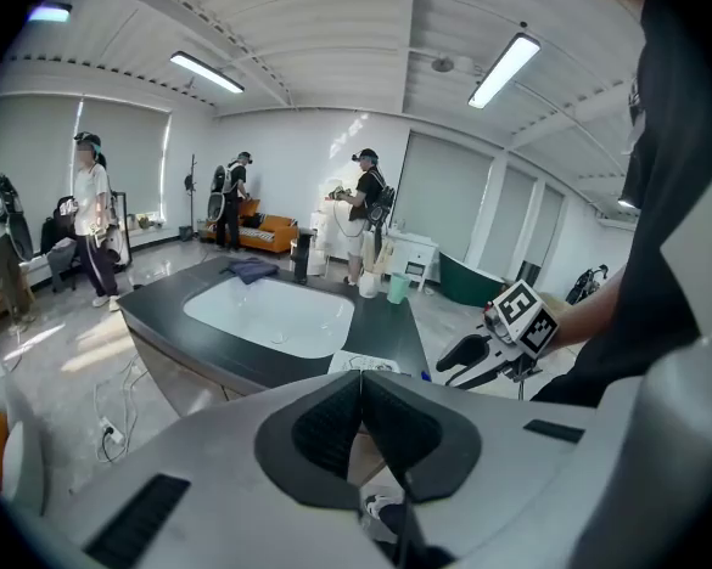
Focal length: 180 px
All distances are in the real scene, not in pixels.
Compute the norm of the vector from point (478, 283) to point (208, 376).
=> Approximately 309cm
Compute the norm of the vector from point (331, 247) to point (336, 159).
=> Approximately 157cm
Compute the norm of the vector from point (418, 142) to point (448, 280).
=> Approximately 243cm
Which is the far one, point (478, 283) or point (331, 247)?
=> Point (331, 247)
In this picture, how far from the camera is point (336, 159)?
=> Approximately 283cm
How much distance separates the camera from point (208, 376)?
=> Approximately 28cm
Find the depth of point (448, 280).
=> Approximately 280cm
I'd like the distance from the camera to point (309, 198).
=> Approximately 312cm
